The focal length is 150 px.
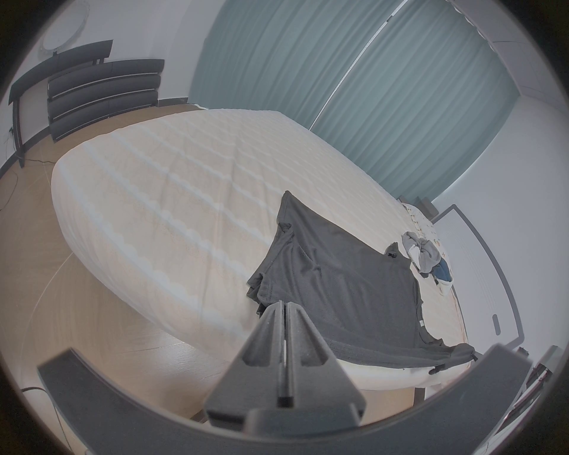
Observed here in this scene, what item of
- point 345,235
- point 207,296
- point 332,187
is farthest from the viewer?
point 332,187

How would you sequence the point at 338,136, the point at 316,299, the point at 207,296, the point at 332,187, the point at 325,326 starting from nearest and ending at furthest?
the point at 207,296 < the point at 325,326 < the point at 316,299 < the point at 332,187 < the point at 338,136

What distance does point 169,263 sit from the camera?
0.169 metres

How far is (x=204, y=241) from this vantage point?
213 millimetres

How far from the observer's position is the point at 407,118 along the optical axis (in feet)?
3.387

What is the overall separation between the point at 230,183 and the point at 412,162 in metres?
1.925

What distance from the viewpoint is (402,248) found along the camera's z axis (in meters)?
0.610

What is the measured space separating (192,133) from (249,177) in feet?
0.793

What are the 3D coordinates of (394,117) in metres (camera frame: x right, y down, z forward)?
(1.072, -1.072, 1.086)

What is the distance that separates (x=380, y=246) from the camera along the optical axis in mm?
491

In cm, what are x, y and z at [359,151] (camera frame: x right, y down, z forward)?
(80.4, -80.7, 142.6)

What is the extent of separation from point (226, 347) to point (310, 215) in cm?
31.6

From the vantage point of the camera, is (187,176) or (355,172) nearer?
(187,176)

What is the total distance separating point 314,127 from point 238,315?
1734mm

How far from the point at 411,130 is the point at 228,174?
1.821 m

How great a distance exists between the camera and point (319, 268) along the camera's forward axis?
28.1 cm

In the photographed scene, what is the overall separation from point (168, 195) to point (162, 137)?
8.86 inches

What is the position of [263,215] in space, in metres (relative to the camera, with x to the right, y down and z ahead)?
(-0.040, -0.025, 0.310)

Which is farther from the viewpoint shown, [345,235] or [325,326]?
[345,235]

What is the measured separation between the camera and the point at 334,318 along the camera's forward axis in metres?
0.235

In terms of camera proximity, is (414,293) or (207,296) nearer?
(207,296)

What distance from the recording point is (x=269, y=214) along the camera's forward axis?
319 millimetres

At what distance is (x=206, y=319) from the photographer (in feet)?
0.529
